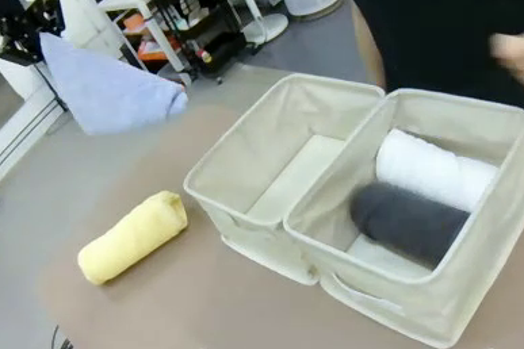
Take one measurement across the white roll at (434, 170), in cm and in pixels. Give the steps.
Physical size: about 6.9 cm
Edge pixels: (425, 196), (442, 150)
Size in the image = sqrt((442 - 425)^2 + (196 - 150)^2) = 49 px
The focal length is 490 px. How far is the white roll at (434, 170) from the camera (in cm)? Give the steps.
Distance from the camera = focal length * physical size / size in the image = 490 * 6.9 / 49 = 69.0 cm
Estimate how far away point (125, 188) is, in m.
1.039
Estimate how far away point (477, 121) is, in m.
0.629
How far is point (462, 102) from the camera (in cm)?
62.9
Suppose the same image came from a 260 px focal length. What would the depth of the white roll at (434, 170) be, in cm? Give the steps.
Distance from the camera = focal length * physical size / size in the image = 260 * 6.9 / 49 = 36.6 cm
